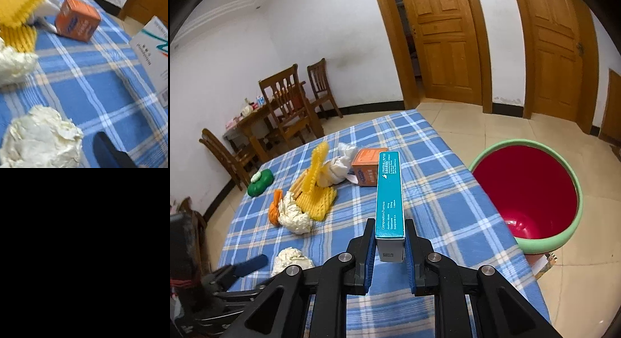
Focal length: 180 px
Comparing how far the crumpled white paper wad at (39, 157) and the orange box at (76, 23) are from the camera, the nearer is the crumpled white paper wad.
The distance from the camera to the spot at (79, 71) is 8.7 in.
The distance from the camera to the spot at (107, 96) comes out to 8.5 in.
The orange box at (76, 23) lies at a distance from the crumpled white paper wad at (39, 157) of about 7.3 in.
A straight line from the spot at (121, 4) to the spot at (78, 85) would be 74.2 in long.
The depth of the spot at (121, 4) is 72.1 in.
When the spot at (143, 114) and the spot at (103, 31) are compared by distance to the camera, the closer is the spot at (143, 114).
